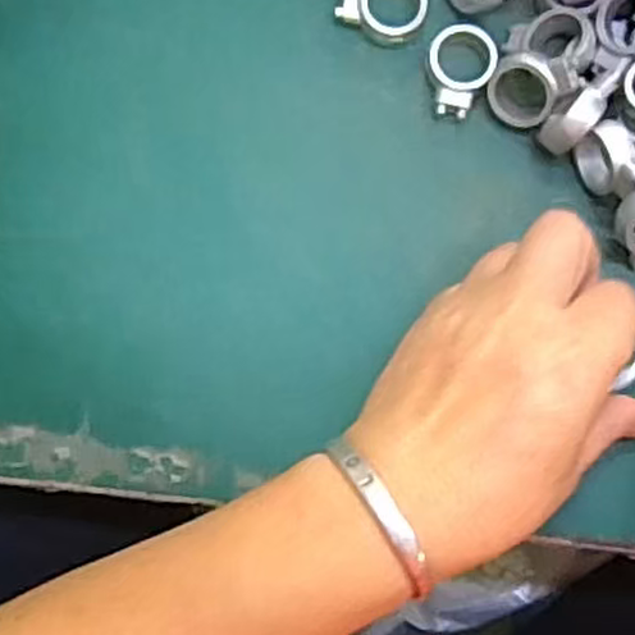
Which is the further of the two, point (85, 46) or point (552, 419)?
point (85, 46)

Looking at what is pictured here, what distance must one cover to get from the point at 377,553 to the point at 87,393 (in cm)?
13.5

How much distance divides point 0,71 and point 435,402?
0.213m

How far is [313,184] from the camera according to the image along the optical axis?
0.337 m

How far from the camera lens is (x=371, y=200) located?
13.22 inches

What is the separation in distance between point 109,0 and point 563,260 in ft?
0.665

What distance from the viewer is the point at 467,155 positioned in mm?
339

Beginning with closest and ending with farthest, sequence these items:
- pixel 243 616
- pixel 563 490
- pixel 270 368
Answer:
pixel 243 616 → pixel 563 490 → pixel 270 368

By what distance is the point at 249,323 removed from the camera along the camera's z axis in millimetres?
327

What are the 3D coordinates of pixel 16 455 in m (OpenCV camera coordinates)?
(-0.110, 0.051, 0.323)

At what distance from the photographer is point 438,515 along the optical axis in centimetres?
25.1

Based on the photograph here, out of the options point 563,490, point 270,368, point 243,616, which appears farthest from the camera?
point 270,368

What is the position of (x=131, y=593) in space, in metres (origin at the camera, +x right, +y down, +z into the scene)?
(-0.054, 0.080, 0.252)

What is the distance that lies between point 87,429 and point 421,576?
0.460 ft

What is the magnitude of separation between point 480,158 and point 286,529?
166 mm

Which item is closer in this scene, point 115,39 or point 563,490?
point 563,490

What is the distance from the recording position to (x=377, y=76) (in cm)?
34.4

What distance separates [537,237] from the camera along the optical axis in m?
0.280

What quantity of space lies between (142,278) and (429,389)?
124mm

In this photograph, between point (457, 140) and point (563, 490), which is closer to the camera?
point (563, 490)

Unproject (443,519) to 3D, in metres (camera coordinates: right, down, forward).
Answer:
(0.037, 0.059, 0.251)

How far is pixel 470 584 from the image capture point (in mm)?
538

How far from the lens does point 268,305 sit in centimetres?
32.8
